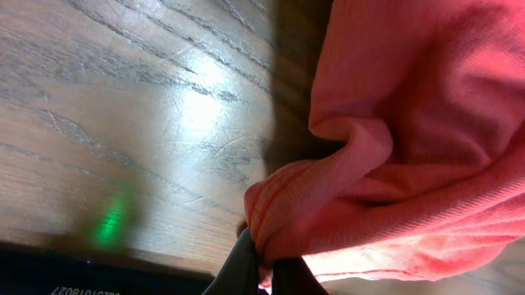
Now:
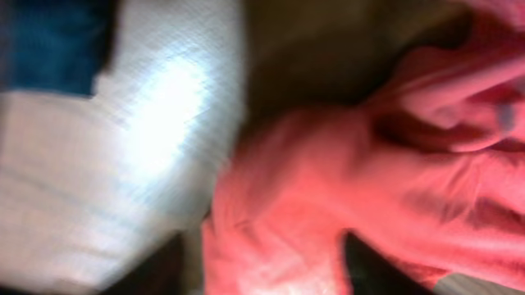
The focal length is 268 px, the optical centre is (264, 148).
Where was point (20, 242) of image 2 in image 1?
out of view
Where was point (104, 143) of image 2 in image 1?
out of view
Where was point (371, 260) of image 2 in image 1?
on the gripper
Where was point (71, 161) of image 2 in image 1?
out of view
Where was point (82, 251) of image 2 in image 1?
out of view
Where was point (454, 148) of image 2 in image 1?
out of view
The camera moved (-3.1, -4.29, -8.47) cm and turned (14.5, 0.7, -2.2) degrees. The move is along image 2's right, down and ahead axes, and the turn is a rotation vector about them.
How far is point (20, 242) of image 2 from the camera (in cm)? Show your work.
Same point in image 1: out of view, so can't triangulate
Depth ≈ 19.3 cm
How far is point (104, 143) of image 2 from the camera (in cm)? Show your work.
Same point in image 1: out of view, so can't triangulate
Depth ≈ 15.0 cm
